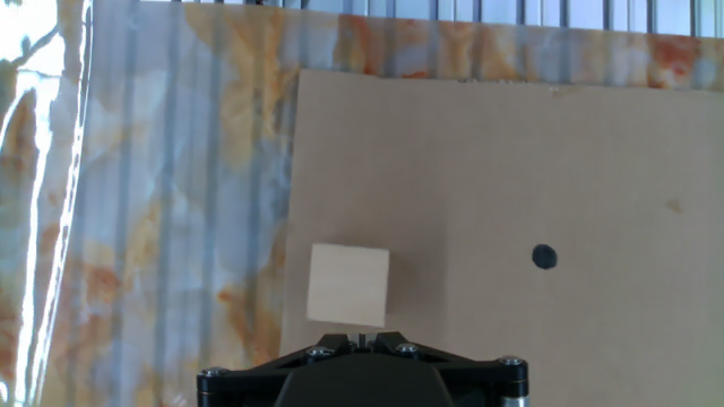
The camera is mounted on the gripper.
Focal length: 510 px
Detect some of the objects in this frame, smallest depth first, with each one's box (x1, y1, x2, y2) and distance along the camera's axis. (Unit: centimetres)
1. light wooden cube: [307, 244, 389, 327]; 39.6 cm
2. brown cardboard sheet: [282, 71, 724, 407]; 45.5 cm

